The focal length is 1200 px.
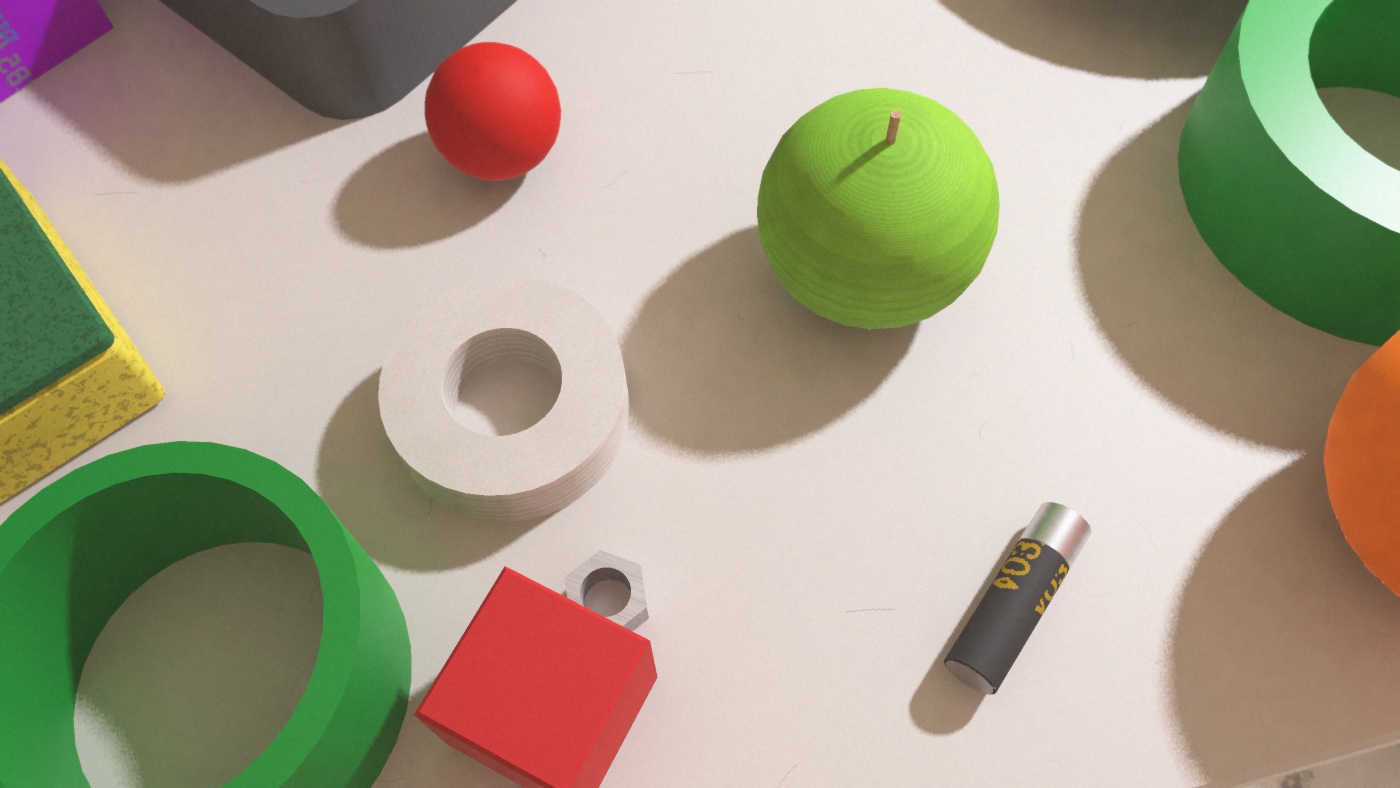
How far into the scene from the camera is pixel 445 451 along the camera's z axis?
0.31 m

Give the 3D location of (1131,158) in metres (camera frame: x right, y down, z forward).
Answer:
(0.132, -0.072, 0.367)

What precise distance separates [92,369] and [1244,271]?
315mm

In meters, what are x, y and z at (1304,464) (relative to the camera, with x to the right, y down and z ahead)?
(0.163, 0.019, 0.322)

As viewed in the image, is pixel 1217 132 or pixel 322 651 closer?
pixel 322 651

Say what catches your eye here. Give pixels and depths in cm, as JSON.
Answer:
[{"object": "ball", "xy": [492, 111], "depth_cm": 33.4}, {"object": "cube", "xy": [540, 687], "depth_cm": 26.1}]

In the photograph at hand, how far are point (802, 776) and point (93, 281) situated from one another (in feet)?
0.81

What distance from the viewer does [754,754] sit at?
0.953ft

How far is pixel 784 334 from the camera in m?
0.34

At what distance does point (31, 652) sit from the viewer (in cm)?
28.0

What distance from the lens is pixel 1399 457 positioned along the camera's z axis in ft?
0.87

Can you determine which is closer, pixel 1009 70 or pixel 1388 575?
pixel 1388 575

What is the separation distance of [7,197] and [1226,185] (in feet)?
1.09

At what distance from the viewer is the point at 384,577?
12.15 inches

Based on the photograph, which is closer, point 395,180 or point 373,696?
point 373,696

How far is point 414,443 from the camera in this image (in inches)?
12.10

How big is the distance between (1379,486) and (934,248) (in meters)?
0.11

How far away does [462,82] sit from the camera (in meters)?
0.34
